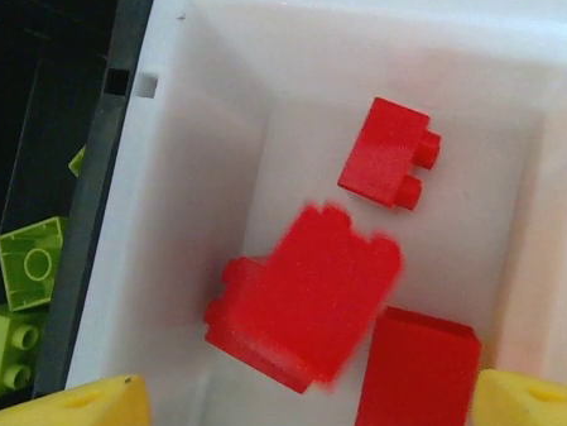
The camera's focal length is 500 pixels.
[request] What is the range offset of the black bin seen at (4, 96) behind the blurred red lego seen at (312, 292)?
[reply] 2.8 inches.
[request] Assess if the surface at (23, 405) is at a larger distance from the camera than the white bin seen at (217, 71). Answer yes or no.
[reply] No.
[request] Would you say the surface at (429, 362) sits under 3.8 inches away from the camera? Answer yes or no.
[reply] No.
